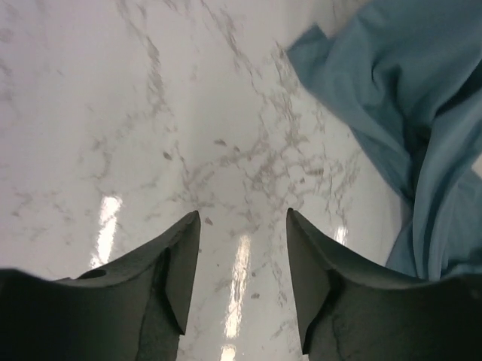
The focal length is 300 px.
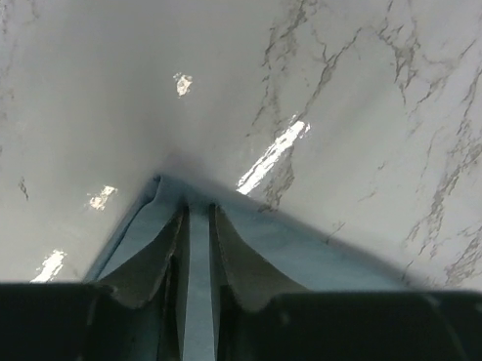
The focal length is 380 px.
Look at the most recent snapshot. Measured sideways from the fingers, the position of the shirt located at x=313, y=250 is 2.2 inches right.
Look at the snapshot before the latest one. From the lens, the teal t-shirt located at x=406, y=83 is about 13.2 inches away.
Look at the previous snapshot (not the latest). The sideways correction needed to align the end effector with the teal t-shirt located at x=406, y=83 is 7.4 inches right.
